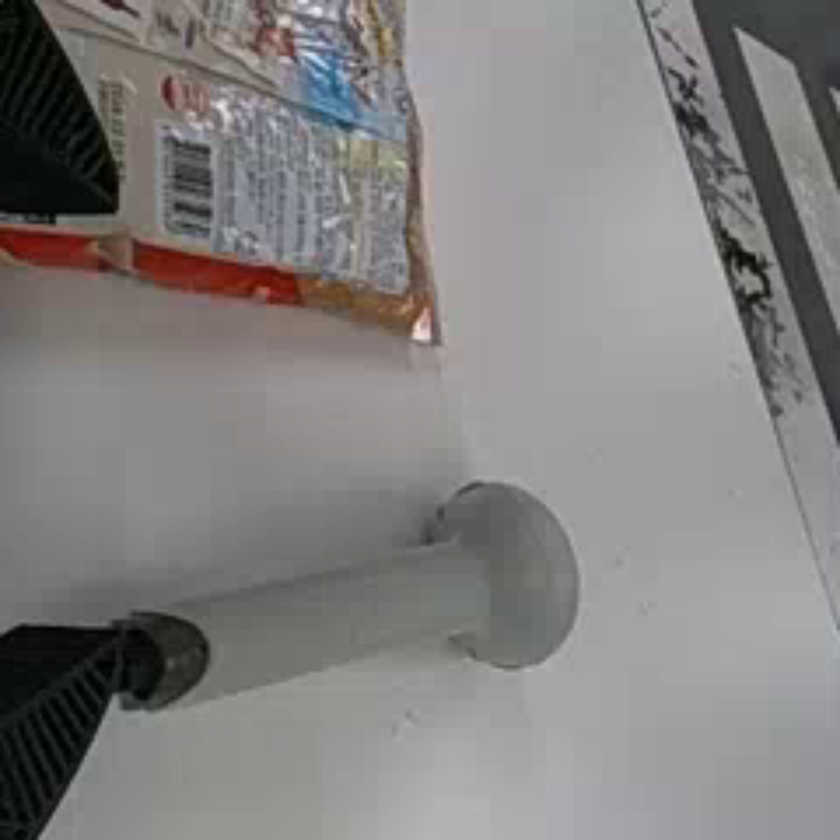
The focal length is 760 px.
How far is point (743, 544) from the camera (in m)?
0.48
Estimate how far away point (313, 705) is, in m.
0.27
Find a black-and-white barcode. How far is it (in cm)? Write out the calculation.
Pixel: (187, 166)
Edge pixels: (185, 137), (190, 235)
Size in pixels = sqrt((190 - 185)^2 + (235 - 137)^2) = 98 px
Real size ≈ 3.2 cm
Depth = focal length * real size / size in pixels = 760 * 3.2 / 98 = 24.8 cm
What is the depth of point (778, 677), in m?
0.46
